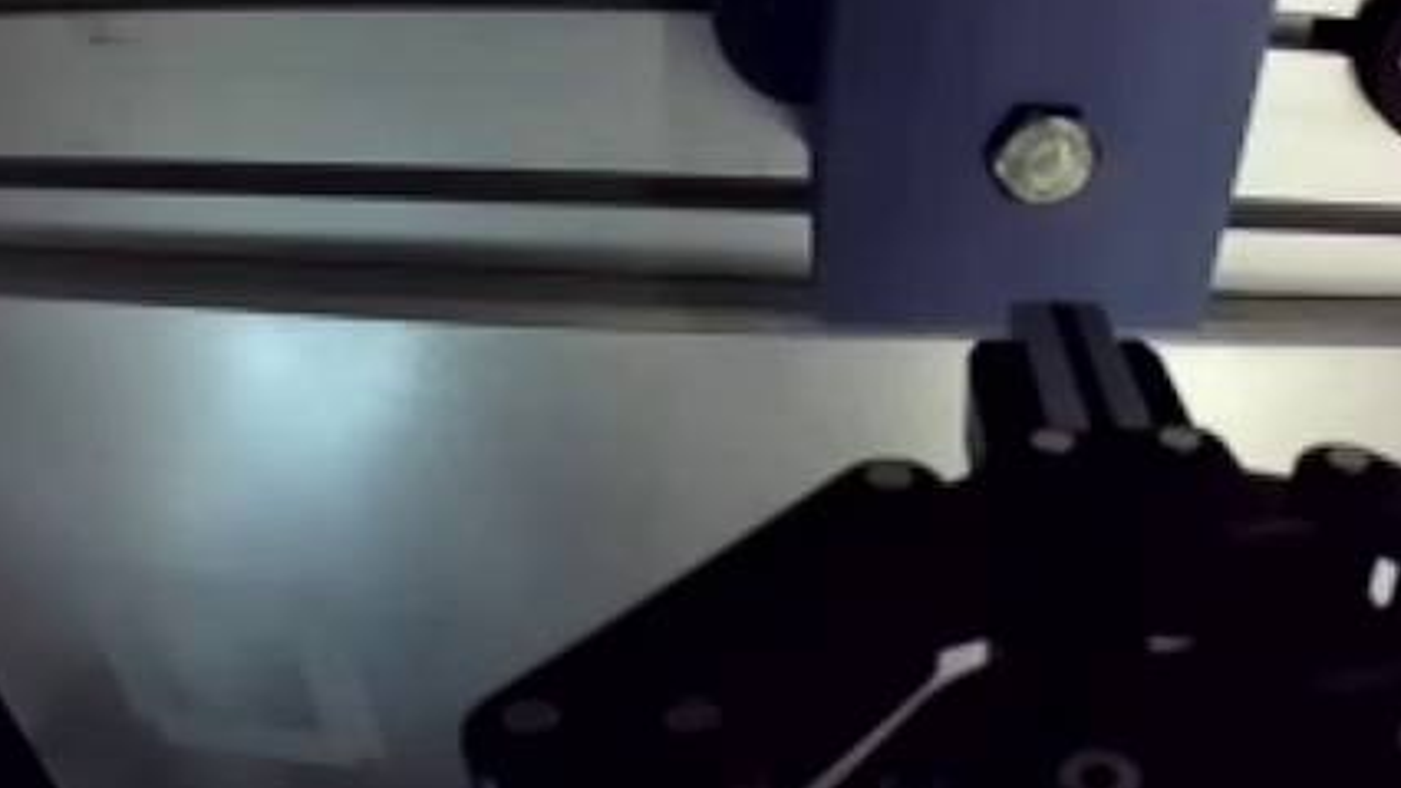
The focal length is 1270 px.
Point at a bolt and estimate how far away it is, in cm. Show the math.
Pixel: (1046, 146)
Endpoints: (990, 156), (1096, 156)
Apparent span = 1096 - 990 = 106 px
Real span: about 1.9 cm
Distance = focal length * real span / apparent span = 1270 * 1.9 / 106 = 22.8 cm
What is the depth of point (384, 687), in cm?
37.8
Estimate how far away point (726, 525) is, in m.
0.342
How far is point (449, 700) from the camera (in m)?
0.381
